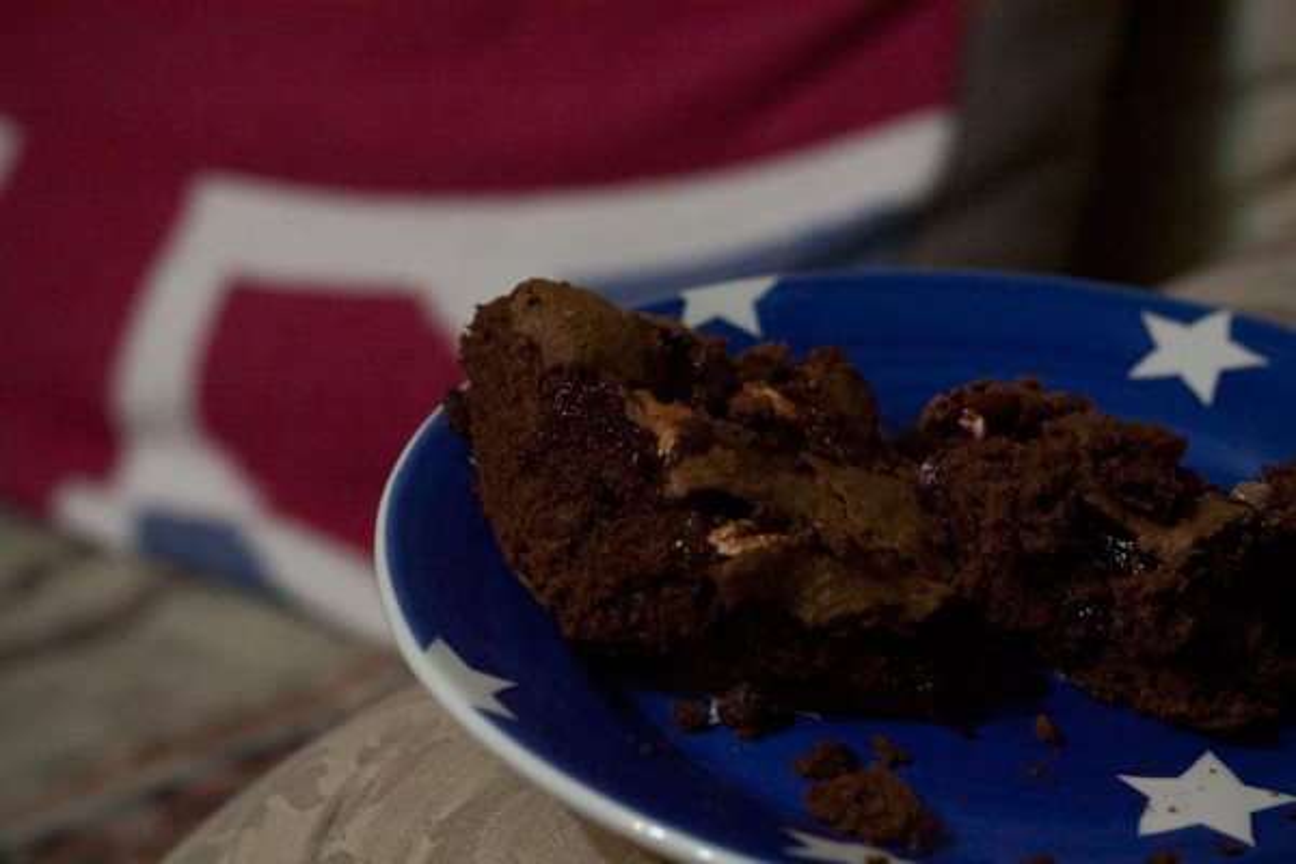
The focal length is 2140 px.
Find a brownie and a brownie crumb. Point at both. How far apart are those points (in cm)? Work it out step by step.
Brownie: pixel (709, 506), depth ≈ 29.7 cm
Brownie crumb: pixel (873, 806), depth ≈ 27.7 cm
Gap in the image plane ≈ 4.4 cm
Depth gap = 29.7 − 27.7 = 2.0 cm
Distance = √(gap in the image plane² + depth gap²) = √(4.4² + 2.0²) = 4.8 cm
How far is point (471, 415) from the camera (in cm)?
33.0
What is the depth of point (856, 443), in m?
0.324
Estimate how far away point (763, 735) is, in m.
0.296
